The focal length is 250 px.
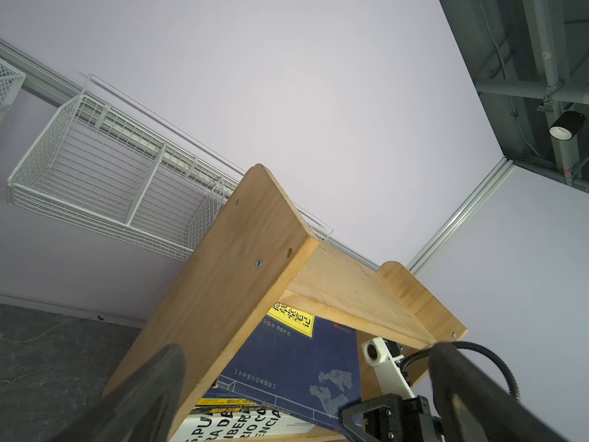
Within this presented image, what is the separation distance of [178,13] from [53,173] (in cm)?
31.2

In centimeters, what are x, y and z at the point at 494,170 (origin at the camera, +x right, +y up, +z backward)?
(69.3, 16.4, -83.6)

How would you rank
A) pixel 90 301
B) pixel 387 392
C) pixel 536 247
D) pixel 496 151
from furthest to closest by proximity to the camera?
1. pixel 496 151
2. pixel 536 247
3. pixel 90 301
4. pixel 387 392

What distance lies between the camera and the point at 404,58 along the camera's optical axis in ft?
1.77

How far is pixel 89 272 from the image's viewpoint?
53.1 centimetres

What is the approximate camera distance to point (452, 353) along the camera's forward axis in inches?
3.28

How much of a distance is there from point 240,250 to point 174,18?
351mm

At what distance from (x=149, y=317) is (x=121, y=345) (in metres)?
0.10

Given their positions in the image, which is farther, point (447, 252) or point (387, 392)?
point (447, 252)

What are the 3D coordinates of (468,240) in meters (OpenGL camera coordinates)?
(0.601, -0.063, -0.842)

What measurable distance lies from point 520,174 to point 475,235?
23.7cm

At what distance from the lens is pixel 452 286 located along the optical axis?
825 mm

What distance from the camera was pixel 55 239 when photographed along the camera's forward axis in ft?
1.58

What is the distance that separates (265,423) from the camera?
12.90 inches

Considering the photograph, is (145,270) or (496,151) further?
(496,151)

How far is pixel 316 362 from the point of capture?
32.7cm

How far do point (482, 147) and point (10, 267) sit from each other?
1203 mm

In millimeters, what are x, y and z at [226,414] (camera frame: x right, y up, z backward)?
(-77, -207, -288)

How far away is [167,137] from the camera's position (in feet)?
1.45

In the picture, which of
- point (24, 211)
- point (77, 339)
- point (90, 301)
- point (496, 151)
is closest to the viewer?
point (24, 211)

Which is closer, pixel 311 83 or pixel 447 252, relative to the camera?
pixel 311 83

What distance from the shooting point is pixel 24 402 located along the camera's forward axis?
39.1 cm

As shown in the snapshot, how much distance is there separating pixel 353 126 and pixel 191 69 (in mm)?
346
